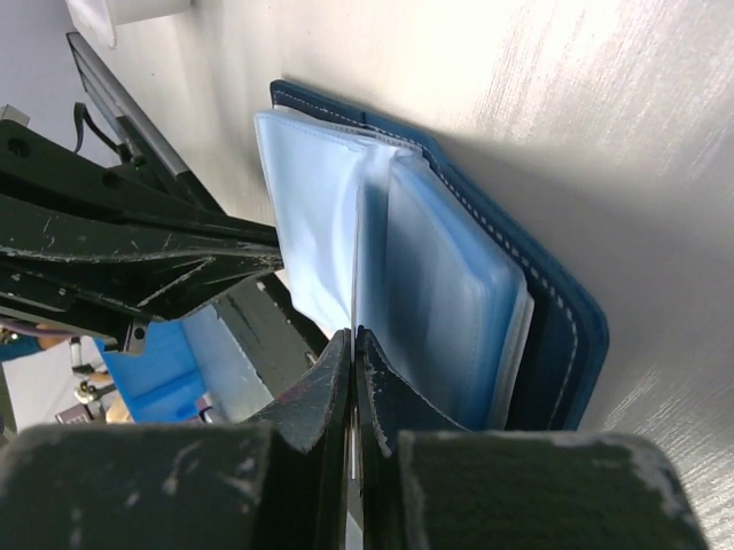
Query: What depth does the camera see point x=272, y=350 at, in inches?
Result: ~12.5 inches.
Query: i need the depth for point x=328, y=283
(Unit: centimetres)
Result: ~17.4 centimetres.
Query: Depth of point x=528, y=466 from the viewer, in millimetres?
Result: ~32 millimetres.
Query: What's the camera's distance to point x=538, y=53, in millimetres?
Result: ~87 millimetres.
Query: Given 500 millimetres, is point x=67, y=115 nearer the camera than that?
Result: No.
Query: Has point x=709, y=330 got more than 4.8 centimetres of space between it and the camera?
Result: Yes.
